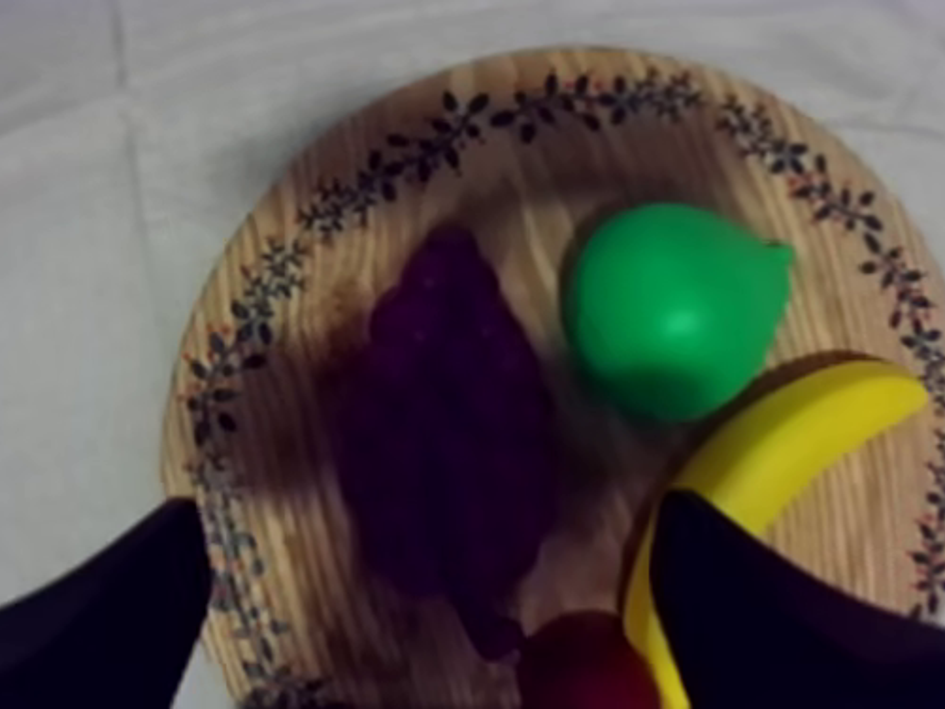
The z-distance from the camera to the red fruit at 585,660 is 21.3 centimetres.
The pear at 674,312 and the red fruit at 585,660 are 11.1 centimetres apart.
The grapes at 446,415 is roughly 6.3 centimetres across.
